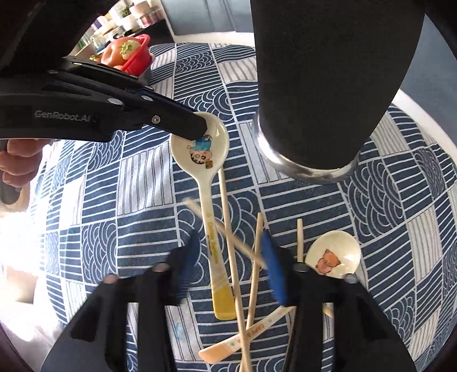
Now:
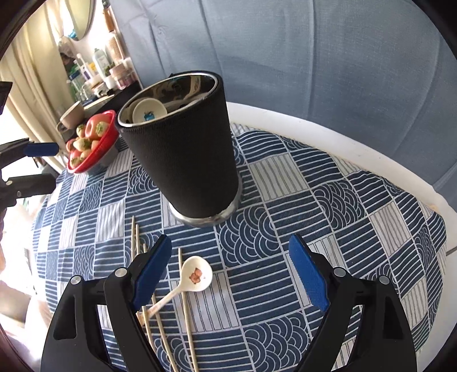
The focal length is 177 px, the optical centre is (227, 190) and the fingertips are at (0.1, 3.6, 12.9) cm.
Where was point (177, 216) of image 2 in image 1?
[283, 164]
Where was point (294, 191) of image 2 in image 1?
[401, 151]
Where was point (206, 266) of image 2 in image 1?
[351, 243]
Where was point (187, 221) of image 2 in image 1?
[303, 173]
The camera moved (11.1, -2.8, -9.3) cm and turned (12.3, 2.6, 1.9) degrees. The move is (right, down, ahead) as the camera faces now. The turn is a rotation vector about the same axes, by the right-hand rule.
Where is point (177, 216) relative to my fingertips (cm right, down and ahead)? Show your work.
Same point in image 1: (283, 164)
Lens distortion: small
Corrected for the turn = (283, 164) rotated by (-12.3, -2.6, -1.9) degrees = (274, 201)
Parallax in x = 274 - 177 = 97 px
Pixels from centre = 274 - 227 = 47 px
Depth = (focal length * move right - pixels from centre * move ahead) / parallax = (177 * 11.1 - 47 * (-9.3)) / 97 = (1964.7 - (-437.1)) / 97 = 2401.8 / 97 = 24.8 cm
Right of the camera ≈ -7.3 cm
Down from the camera ≈ 3.7 cm
From the fingertips = (right, down, depth) - fingertips = (-7.3, 3.7, 24.8) - (0.1, 3.6, 12.9) = (-7.4, 0.1, 11.9) cm
Between the fingers? no
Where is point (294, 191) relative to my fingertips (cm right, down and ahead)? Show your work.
Same point in image 1: (401, 151)
Lens distortion: too large to triangulate
Depth by eye ≈ 24.1 cm
Right of the camera ≈ 9.7 cm
Down from the camera ≈ 0.2 cm
From the fingertips = (right, down, depth) - fingertips = (9.7, 0.2, 24.1) - (0.1, 3.6, 12.9) = (9.6, -3.4, 11.2) cm
Between the fingers? no
